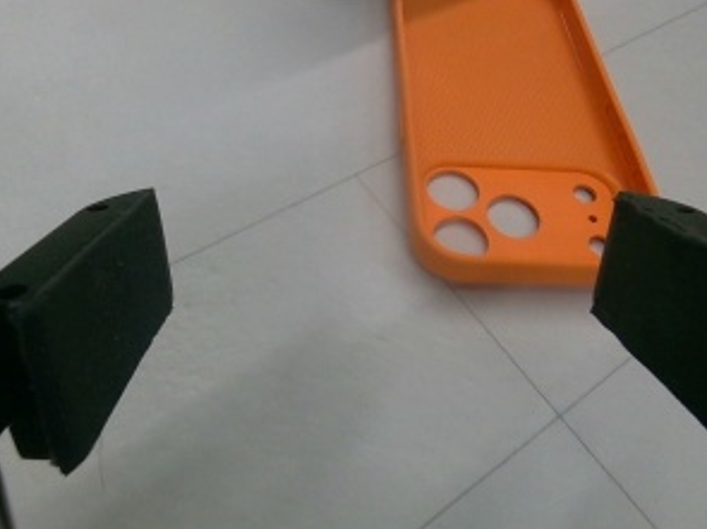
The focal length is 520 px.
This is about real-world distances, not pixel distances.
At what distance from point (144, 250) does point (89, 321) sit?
0.02 m

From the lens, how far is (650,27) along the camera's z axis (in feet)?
0.73

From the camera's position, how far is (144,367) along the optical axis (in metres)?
0.13

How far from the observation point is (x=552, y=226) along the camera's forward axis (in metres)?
0.16

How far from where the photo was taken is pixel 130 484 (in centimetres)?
11.6

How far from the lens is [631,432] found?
5.23 inches

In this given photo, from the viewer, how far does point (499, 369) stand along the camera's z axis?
0.14 m

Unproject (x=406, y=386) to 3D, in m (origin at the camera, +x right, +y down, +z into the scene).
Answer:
(0.014, 0.031, 0.134)

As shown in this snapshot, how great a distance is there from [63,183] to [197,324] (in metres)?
0.07

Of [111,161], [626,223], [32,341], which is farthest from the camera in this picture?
[111,161]

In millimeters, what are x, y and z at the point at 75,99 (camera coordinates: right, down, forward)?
(-95, -57, 176)

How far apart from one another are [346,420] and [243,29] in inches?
6.06

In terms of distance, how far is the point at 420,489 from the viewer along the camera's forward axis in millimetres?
121

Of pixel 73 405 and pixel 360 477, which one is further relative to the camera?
pixel 360 477

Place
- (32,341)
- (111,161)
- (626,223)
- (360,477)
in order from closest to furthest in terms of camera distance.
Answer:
(32,341), (626,223), (360,477), (111,161)

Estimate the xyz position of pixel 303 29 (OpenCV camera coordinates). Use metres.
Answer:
(-0.020, -0.092, 0.203)

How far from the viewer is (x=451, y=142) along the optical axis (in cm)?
17.6

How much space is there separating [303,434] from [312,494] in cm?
1.4

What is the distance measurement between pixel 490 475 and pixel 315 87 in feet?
0.46

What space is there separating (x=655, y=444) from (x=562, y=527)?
0.113 ft

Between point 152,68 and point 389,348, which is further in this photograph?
point 152,68

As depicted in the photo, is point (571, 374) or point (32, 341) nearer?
point (32, 341)

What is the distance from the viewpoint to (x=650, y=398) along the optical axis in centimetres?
13.8
